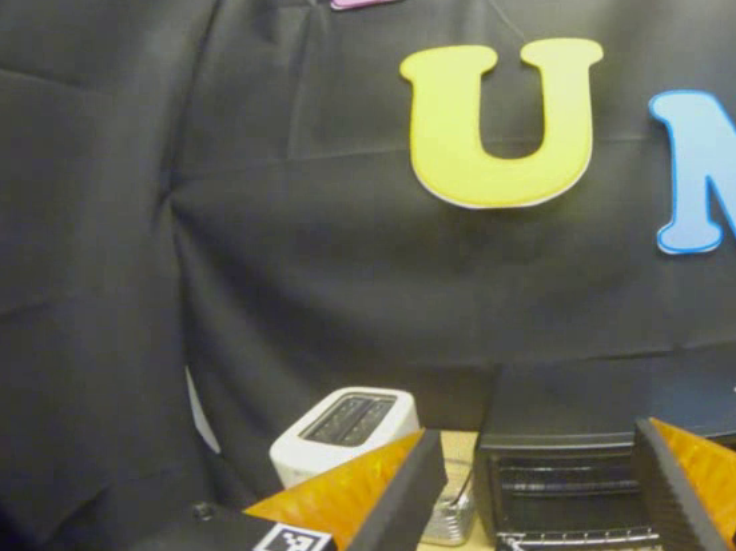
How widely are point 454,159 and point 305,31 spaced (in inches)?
18.42

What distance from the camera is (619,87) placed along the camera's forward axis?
0.545m

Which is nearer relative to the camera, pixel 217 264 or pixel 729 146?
pixel 729 146

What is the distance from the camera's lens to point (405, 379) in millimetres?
753

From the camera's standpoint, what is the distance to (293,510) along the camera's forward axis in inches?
3.92

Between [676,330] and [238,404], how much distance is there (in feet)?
2.897

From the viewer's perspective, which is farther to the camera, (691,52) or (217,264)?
(217,264)

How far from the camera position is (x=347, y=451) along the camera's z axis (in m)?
0.447

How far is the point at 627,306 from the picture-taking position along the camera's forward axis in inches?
23.15

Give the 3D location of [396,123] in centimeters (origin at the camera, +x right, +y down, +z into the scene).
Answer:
(3.5, -29.4, 69.6)

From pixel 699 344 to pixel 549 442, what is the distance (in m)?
0.418

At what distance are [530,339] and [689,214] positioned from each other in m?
0.357

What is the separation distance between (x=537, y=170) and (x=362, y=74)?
1.265 ft

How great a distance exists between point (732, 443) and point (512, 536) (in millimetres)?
274

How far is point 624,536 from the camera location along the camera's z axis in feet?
1.096

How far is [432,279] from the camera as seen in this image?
700 mm

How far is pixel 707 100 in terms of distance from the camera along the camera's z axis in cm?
47.6

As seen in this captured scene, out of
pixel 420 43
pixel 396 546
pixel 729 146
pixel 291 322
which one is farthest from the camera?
pixel 291 322

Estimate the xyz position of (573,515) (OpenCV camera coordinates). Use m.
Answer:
(0.213, 0.345, 0.404)

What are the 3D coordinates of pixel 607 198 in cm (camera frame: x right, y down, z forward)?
(36.6, -13.7, 57.5)

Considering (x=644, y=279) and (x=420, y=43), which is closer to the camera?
(x=644, y=279)

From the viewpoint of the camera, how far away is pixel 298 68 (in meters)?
0.756

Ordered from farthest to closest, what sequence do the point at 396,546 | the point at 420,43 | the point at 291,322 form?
the point at 291,322, the point at 420,43, the point at 396,546
